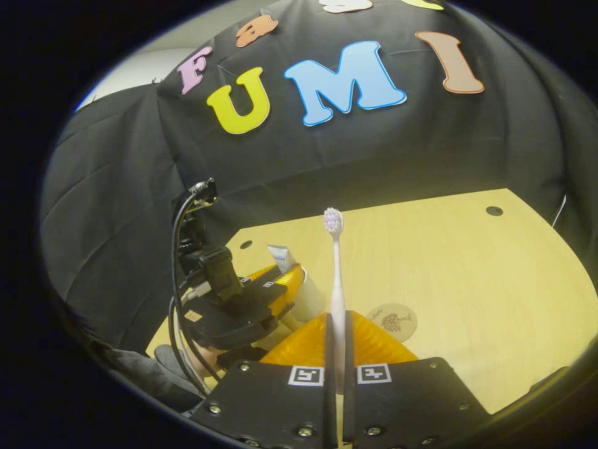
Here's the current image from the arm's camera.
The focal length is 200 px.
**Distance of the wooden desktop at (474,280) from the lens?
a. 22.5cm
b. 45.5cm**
a

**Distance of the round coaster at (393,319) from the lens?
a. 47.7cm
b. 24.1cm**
b

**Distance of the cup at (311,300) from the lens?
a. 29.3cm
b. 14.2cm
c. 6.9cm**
a

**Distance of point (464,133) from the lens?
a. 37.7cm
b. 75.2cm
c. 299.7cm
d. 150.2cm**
a

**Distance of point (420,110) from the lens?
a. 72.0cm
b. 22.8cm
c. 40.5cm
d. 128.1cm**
c

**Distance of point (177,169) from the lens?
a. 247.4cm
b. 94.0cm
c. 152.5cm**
b

